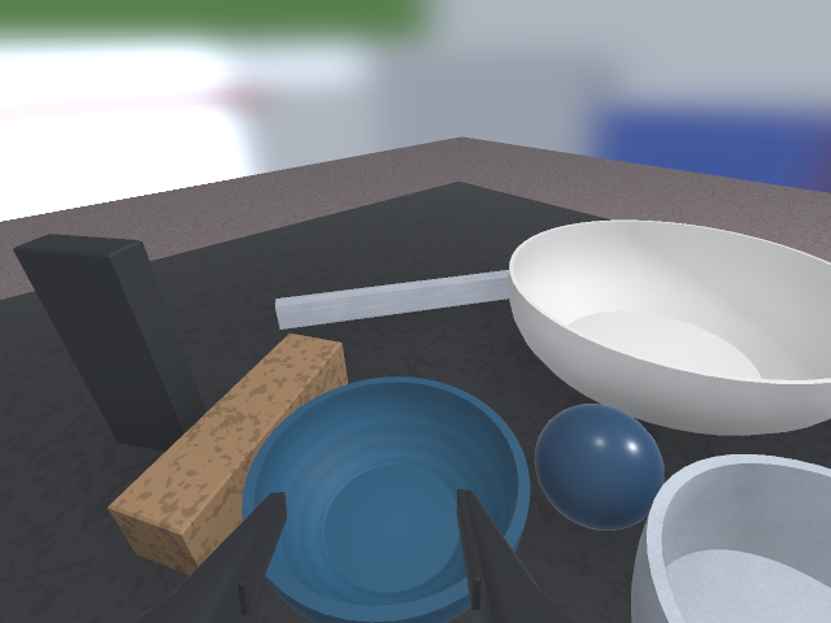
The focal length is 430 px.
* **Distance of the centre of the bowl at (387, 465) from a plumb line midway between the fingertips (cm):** 1.8
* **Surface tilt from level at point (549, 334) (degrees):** 87
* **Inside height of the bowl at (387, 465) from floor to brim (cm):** 2.7
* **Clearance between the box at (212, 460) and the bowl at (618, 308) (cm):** 8.1
